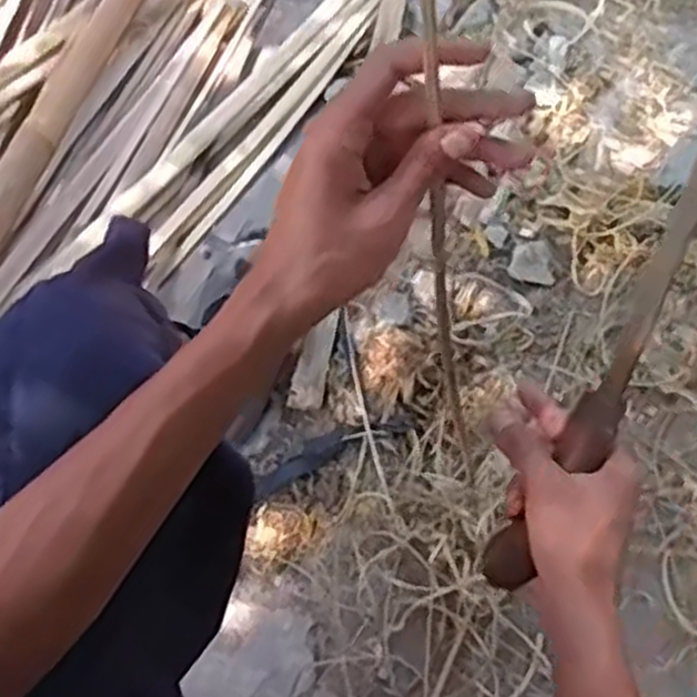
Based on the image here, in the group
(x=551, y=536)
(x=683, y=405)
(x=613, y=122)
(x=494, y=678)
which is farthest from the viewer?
(x=613, y=122)

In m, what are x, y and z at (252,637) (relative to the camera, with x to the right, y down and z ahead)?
(-0.102, 0.309, 0.931)

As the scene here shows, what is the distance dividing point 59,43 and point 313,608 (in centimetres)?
84.9

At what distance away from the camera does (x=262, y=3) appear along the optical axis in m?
1.301

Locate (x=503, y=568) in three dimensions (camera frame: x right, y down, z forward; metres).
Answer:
(0.102, 0.145, 0.565)

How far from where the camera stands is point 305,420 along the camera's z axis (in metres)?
1.023

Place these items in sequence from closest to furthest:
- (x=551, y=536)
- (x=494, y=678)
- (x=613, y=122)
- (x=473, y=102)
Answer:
1. (x=473, y=102)
2. (x=551, y=536)
3. (x=494, y=678)
4. (x=613, y=122)

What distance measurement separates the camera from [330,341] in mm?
1029

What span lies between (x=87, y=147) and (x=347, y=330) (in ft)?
1.636

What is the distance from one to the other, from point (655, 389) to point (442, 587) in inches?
13.20

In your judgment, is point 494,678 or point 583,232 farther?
point 583,232

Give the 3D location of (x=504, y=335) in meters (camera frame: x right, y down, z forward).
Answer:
(0.184, -0.015, 1.014)

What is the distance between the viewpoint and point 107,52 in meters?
1.224

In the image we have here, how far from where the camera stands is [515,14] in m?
1.159

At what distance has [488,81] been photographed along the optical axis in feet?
3.744

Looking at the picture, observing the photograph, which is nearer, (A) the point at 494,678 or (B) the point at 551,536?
(B) the point at 551,536

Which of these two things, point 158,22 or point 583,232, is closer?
point 583,232

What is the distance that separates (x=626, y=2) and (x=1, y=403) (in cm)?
98.6

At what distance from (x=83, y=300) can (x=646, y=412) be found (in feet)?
2.274

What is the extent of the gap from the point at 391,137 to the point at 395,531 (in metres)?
0.605

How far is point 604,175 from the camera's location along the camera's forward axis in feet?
3.416

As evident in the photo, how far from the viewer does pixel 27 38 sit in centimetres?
127.5

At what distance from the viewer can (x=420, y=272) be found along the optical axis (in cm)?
105.3
